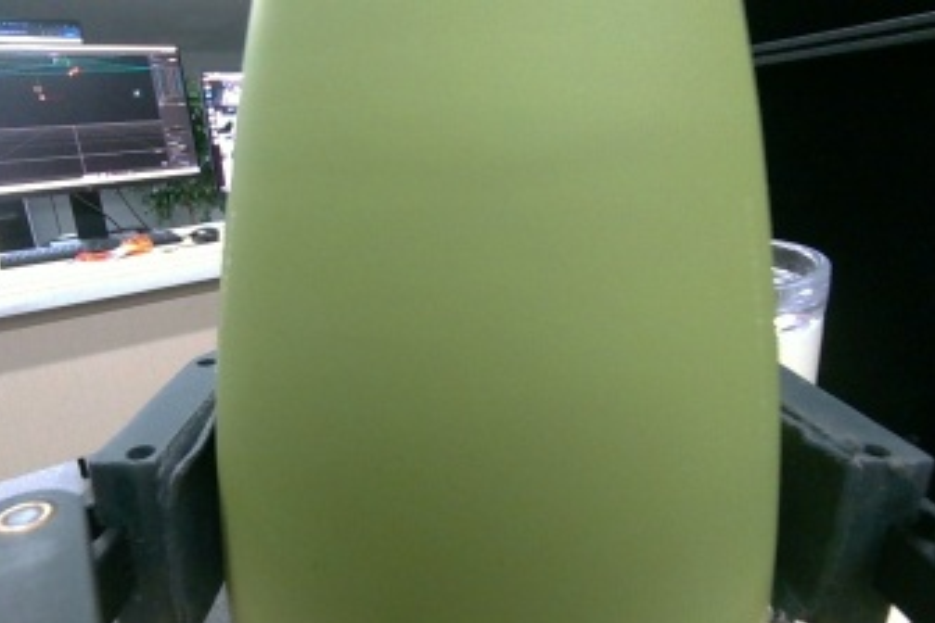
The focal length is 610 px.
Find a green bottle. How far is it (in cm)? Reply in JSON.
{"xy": [491, 362], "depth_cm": 5.7}
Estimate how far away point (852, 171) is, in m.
0.994
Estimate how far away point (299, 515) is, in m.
0.063
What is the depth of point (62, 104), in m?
1.516
